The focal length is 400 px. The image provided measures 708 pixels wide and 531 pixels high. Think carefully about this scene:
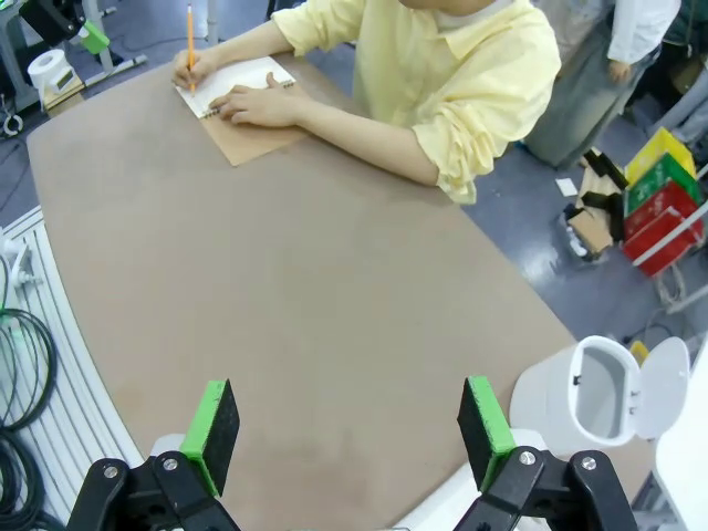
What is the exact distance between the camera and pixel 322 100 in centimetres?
71.4

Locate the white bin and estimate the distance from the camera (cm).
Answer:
(597,399), 48.0 cm

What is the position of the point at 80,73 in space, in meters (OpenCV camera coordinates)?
(-1.741, -1.282, 1.890)

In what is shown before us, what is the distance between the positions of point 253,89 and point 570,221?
1.697 m

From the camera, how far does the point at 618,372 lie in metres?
0.444

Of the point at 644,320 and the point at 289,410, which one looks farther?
the point at 644,320

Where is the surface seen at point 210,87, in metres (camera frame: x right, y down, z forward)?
(-0.277, -0.362, 0.683)

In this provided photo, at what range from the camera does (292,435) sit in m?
0.450

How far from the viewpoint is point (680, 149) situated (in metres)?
1.839

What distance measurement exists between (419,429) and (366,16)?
736 millimetres

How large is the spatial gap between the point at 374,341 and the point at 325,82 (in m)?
0.529

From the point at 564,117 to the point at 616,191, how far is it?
0.778 metres

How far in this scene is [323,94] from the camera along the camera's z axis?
72.3 cm

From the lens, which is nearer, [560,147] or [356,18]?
[356,18]

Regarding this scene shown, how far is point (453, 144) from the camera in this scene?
586 millimetres

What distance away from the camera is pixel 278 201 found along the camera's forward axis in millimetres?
594

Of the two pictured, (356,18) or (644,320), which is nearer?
(356,18)

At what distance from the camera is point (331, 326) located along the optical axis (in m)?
0.520
